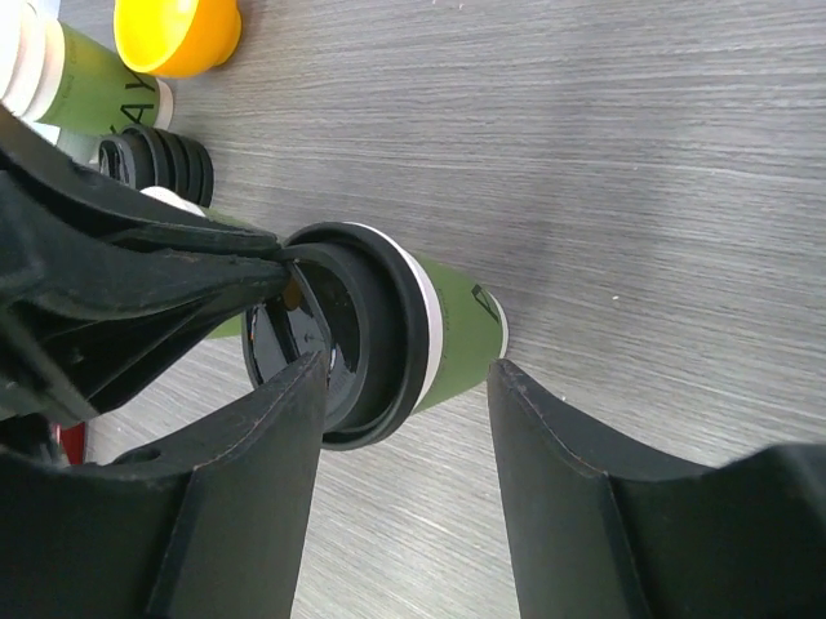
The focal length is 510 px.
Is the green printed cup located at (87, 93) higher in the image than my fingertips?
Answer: yes
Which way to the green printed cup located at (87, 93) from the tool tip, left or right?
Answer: left
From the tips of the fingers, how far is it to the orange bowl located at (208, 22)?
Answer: around 346 mm
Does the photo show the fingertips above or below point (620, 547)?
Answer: above
